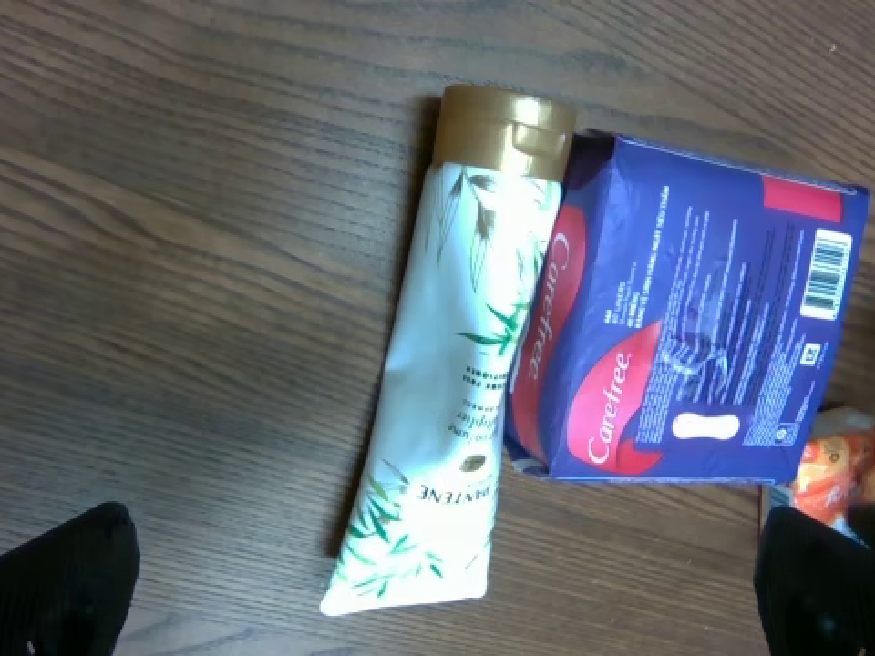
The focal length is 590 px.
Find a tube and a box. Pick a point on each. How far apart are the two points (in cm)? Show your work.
Tube: at (418, 540), depth ~ 22.8 cm
Box: at (668, 381), depth ~ 21.0 cm
Offset across the image ~ 10.9 cm
Depth offset = 22.8 - 21.0 = 1.8 cm
Total distance = sqrt(offset across the image**2 + depth offset**2) = sqrt(10.9**2 + 1.8**2) = 11.0 cm
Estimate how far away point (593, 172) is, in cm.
19.5
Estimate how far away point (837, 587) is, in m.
0.074
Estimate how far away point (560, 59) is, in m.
0.236
